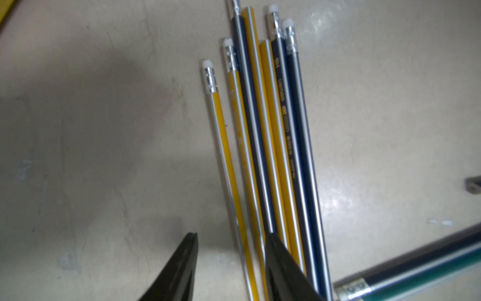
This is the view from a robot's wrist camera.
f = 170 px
Query: Going 9 cm along the direction the fingers point: short of the yellow pencil @ column 209, row 75 still?
1: No
2: Yes
Result: 1: No
Query: Left or right of the claw is the yellow pencil @ column 209, row 75?
1: right
2: left
Result: 2: left
